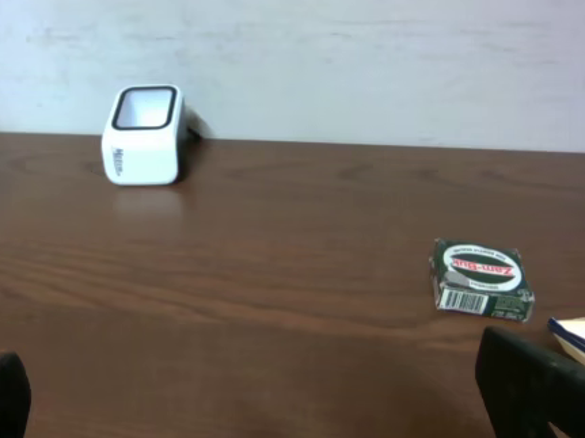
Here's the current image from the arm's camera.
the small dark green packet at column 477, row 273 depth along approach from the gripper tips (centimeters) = 22
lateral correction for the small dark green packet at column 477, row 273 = right
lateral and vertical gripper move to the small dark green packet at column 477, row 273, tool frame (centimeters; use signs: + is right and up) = 18, -11
